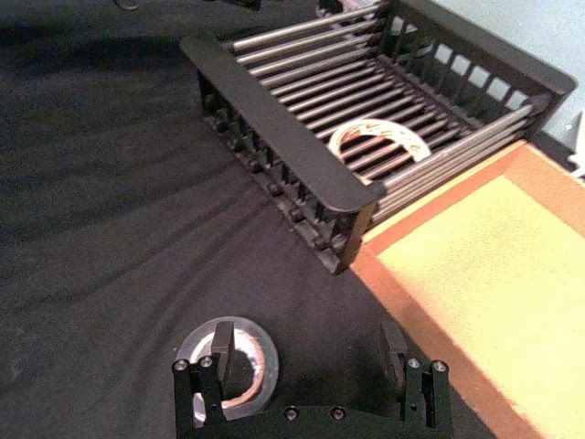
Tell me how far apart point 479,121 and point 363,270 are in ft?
0.73

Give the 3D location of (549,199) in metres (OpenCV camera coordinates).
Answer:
(0.231, -0.023, 0.322)

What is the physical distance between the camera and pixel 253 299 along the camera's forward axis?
25.8cm

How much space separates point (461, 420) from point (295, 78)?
34.9 cm

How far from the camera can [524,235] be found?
30.7 centimetres

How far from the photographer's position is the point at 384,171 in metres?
0.33

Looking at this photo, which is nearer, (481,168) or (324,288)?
(324,288)

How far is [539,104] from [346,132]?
0.16m

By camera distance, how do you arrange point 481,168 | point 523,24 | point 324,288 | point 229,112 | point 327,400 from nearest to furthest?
point 327,400 → point 324,288 → point 481,168 → point 229,112 → point 523,24

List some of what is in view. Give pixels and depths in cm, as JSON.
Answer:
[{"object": "silver tape", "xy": [196, 343], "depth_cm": 21.8}]

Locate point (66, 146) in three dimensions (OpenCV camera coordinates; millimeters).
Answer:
(-214, -73, 334)

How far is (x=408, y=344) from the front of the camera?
0.808 ft

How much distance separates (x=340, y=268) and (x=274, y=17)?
0.42 m

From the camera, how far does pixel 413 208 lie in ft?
0.87

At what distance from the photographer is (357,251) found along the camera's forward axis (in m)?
0.26

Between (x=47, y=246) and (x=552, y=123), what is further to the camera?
(x=552, y=123)

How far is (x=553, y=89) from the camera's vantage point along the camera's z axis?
0.957 ft

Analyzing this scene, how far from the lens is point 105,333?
23.6cm
